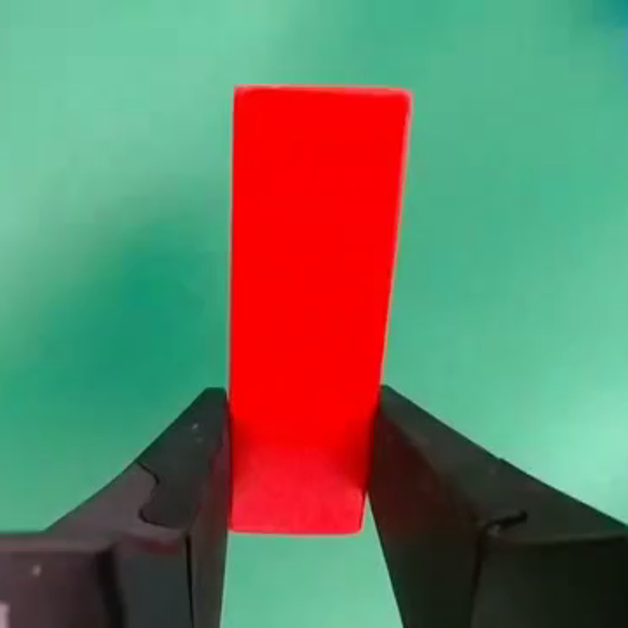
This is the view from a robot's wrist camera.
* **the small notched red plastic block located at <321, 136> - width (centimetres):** 2.4
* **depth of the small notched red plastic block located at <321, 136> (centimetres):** 7.9
